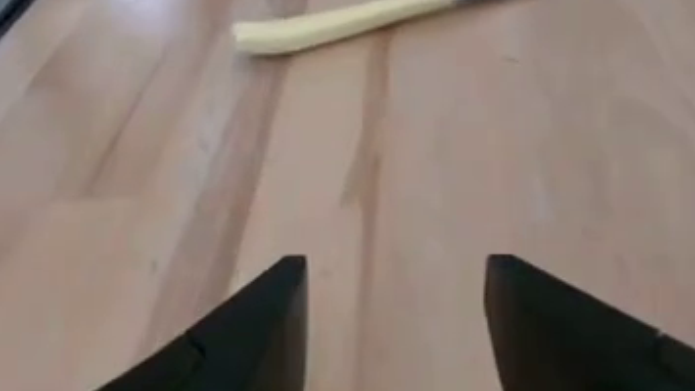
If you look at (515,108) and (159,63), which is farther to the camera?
(159,63)

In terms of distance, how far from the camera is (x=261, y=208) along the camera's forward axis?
9.35 inches

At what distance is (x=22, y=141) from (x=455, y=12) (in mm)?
217

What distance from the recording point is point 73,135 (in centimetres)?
28.7

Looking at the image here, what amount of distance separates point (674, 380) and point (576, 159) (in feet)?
0.59

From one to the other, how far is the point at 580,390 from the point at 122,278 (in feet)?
0.60

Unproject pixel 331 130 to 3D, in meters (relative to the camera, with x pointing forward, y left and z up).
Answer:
(0.264, 0.007, 0.028)

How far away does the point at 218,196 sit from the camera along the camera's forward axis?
0.807 feet

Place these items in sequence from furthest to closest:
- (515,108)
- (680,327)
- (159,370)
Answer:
(515,108), (680,327), (159,370)

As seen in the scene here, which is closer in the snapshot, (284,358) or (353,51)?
(284,358)

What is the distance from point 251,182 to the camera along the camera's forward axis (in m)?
0.25

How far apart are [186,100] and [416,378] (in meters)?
0.17

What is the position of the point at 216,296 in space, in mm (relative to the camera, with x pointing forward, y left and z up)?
(212, 44, -33)

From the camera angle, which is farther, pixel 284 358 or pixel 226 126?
pixel 226 126

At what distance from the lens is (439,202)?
0.23m

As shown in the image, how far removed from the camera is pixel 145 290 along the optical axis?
0.22 meters

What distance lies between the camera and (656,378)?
0.07 metres

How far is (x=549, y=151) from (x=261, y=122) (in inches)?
4.72

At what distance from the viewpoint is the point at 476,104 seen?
0.860 ft

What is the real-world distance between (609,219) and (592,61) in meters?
0.09

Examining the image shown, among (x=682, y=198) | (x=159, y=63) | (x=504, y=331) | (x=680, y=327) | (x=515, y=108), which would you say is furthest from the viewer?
(x=159, y=63)

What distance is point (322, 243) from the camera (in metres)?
0.22

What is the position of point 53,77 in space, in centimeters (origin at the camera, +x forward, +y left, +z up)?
(32.6, 15.4, 6.2)
